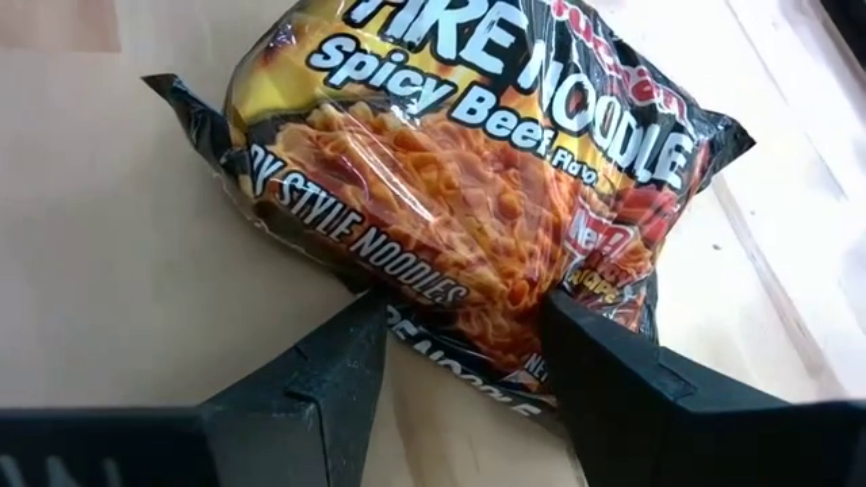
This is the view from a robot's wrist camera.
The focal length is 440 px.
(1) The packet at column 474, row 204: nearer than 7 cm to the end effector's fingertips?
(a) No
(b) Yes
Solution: b
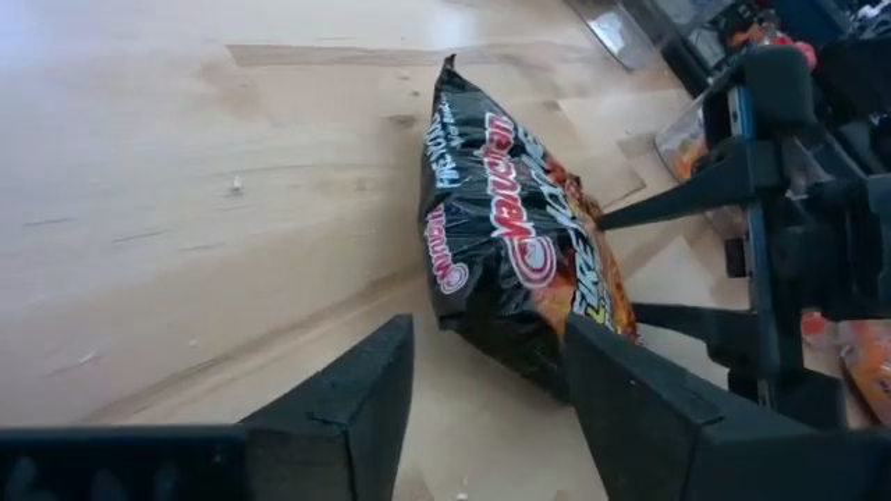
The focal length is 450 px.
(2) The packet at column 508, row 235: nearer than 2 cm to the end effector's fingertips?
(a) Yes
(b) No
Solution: b
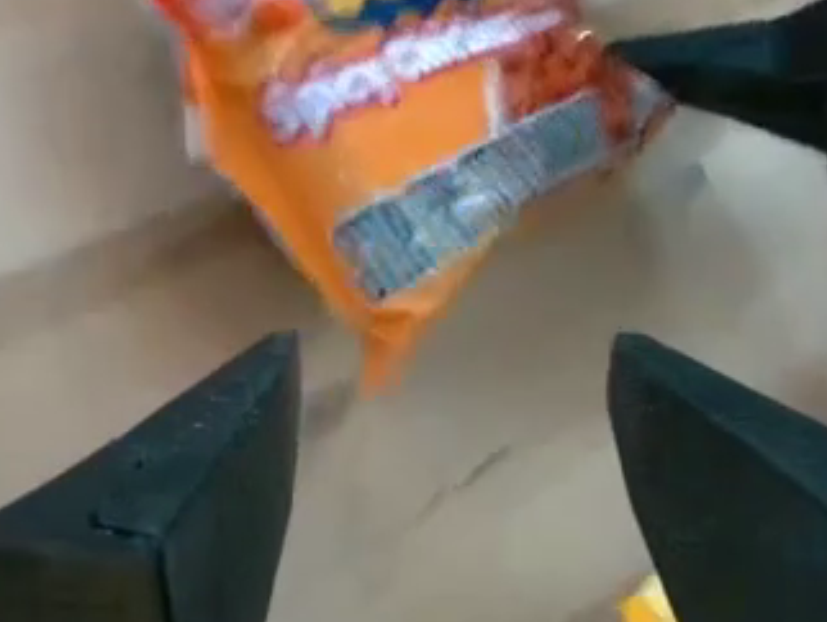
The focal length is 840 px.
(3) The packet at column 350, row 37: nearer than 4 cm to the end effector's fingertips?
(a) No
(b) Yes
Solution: a
